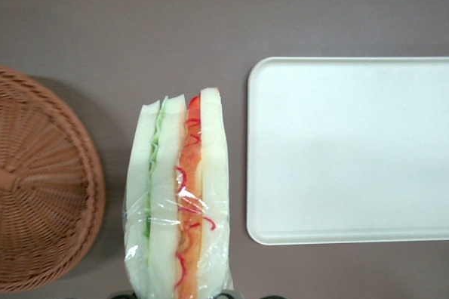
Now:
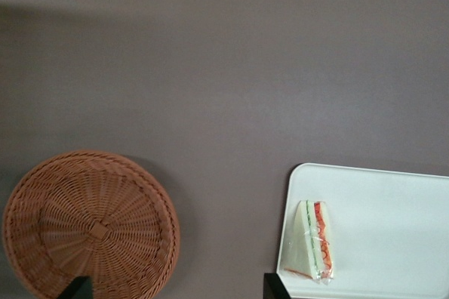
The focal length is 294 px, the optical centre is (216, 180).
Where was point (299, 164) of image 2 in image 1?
[258, 62]
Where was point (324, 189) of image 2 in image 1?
[298, 94]
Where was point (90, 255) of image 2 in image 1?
[0, 213]
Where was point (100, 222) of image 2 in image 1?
[3, 167]
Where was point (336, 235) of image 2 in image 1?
[323, 157]
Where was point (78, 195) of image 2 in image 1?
out of view
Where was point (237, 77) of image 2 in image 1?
out of view
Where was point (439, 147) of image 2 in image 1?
out of view
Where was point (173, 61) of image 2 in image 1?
out of view
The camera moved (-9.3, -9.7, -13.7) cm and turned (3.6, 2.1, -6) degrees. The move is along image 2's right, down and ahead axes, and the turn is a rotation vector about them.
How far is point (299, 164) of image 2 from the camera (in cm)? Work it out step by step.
In image 1: (258, 62)
Lens distortion: small
With the camera's turn undone = (258, 62) rotated by (-3.6, -2.1, 6) degrees = (257, 88)
Disparity in y = 88 - 164 = -76 px
Pixels from centre = 88 - 180 = -92 px
Depth = (focal length * move down - pixels from centre * move ahead) / disparity = (294 * (-9.7) - (-92) * (-13.7)) / (-76) = (-2851.8 - 1260.4) / (-76) = -4112.2 / (-76) = 54.1 cm
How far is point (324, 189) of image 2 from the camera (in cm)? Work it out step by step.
In image 1: (298, 94)
Lens distortion: small
With the camera's turn undone = (298, 94) rotated by (-3.6, -2.1, 6) degrees = (293, 123)
Disparity in y = 123 - 189 = -66 px
Pixels from centre = 123 - 180 = -57 px
Depth = (focal length * move down - pixels from centre * move ahead) / disparity = (294 * (-9.7) - (-57) * (-13.7)) / (-66) = (-2851.8 - 780.9) / (-66) = -3632.7 / (-66) = 55.0 cm
